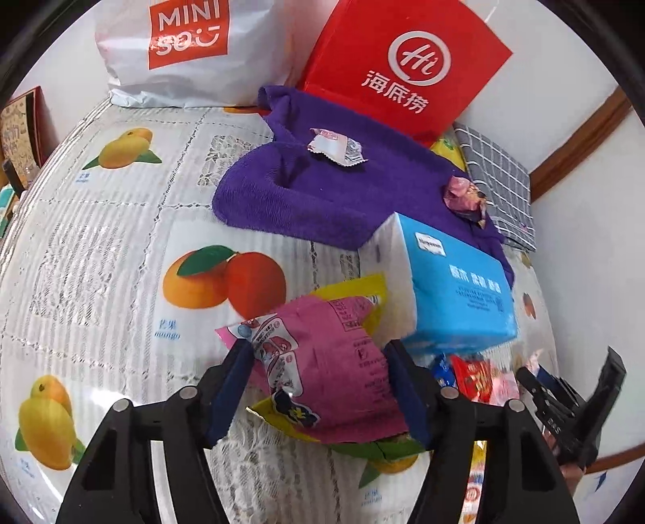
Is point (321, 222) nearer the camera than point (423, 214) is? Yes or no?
yes
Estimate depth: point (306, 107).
Its depth is about 25.7 cm.
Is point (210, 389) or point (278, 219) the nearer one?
That would be point (210, 389).
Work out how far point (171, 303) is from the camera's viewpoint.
About 13.1 cm from the camera.
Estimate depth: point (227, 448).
Somewhere near 10.8 cm.
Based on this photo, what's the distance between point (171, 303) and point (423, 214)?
Looks like 27.8 cm.
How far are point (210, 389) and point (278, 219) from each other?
Close to 12.6 cm.
